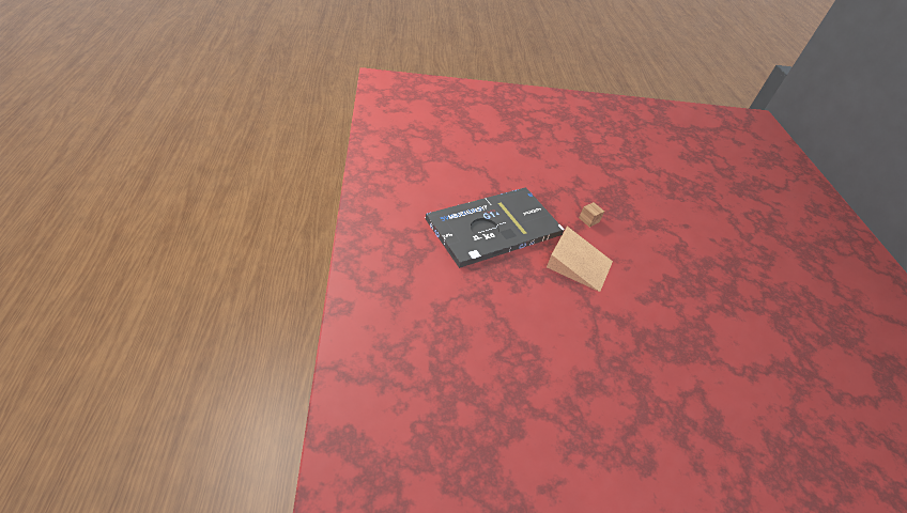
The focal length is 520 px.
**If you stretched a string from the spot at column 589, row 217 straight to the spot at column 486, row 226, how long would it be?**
6 inches

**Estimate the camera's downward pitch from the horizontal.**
46 degrees

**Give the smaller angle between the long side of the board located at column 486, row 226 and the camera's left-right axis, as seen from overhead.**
29 degrees

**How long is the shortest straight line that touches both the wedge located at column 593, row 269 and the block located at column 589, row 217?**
2 inches

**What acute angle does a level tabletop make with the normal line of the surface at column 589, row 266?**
72 degrees

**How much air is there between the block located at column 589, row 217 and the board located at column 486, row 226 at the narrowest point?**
2 inches

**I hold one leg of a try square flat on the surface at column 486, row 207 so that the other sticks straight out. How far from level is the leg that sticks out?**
90 degrees

